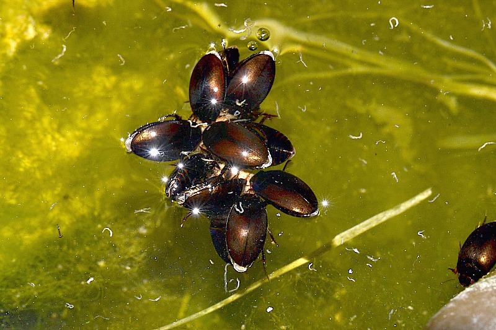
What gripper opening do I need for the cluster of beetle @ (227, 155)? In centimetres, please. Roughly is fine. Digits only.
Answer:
2
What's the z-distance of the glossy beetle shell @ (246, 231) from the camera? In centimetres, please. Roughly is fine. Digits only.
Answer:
8
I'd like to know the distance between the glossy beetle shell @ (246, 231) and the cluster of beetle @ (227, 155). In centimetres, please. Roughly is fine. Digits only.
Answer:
1
